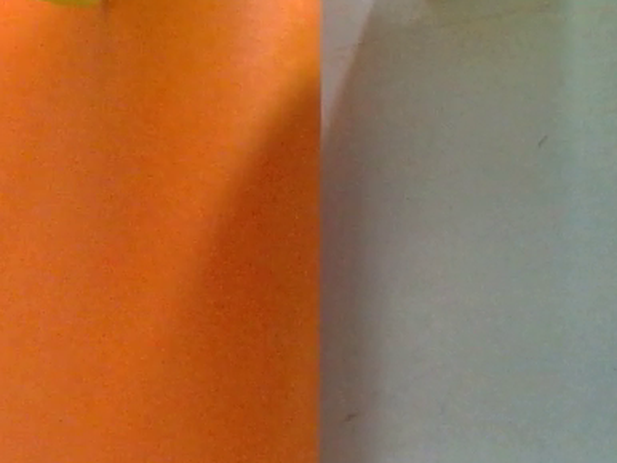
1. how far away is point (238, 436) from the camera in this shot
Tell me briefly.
80 mm.
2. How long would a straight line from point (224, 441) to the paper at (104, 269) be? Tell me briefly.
Best guess: 30 mm.
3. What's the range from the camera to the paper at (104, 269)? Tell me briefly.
Close to 90 mm.
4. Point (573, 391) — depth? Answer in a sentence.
The depth is 71 mm.
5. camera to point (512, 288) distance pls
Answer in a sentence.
Its depth is about 76 mm.
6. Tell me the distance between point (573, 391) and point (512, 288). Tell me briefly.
Around 13 mm.
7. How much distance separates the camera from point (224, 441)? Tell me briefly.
Roughly 81 mm from the viewpoint.
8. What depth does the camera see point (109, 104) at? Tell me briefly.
Close to 97 mm.
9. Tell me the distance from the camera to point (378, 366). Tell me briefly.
Roughly 79 mm.
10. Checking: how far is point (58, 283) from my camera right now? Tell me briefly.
Looks like 94 mm.
